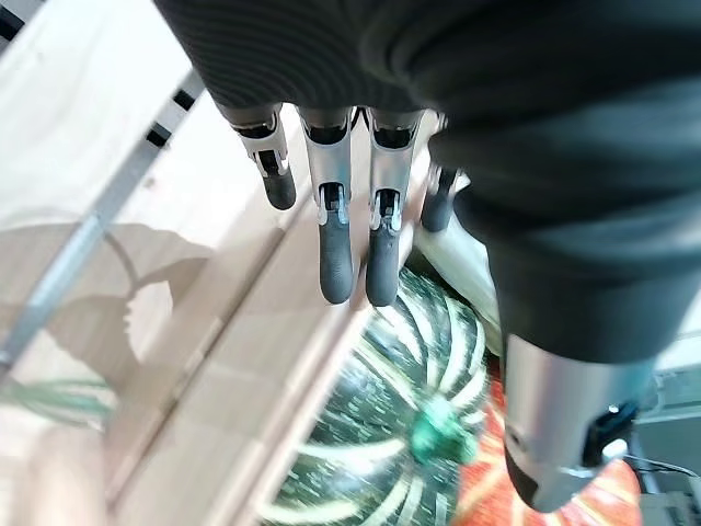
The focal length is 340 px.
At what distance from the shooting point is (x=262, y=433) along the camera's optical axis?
5.82 inches

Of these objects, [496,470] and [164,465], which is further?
[496,470]

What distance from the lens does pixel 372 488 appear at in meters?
0.201

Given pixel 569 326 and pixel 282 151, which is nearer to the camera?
pixel 569 326

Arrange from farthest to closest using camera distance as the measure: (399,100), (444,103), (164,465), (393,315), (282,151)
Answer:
(393,315) → (164,465) → (282,151) → (399,100) → (444,103)

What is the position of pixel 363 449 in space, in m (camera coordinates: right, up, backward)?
(0.003, -0.093, -0.193)

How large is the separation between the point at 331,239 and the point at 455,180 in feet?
0.181

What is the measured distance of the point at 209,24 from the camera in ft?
0.200

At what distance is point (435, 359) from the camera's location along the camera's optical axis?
0.745 feet

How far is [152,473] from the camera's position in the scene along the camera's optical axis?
165 millimetres

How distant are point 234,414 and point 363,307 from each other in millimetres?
77

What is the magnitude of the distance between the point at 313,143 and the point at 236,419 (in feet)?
0.406

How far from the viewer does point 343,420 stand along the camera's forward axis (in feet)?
0.611

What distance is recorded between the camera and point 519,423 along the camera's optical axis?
0.082m

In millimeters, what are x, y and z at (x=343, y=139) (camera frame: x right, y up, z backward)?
(-5, 53, -126)

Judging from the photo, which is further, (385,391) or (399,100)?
(385,391)

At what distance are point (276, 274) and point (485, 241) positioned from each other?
0.148 m

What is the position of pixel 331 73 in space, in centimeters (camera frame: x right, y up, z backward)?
(-0.5, 4.3, -7.0)

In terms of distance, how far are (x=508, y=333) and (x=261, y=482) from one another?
12.7 centimetres

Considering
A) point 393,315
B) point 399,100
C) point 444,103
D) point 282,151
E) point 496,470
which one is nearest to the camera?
point 444,103

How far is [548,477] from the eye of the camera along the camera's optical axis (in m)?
0.082

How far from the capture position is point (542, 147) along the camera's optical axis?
4.7 centimetres

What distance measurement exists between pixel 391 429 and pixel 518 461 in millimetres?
123
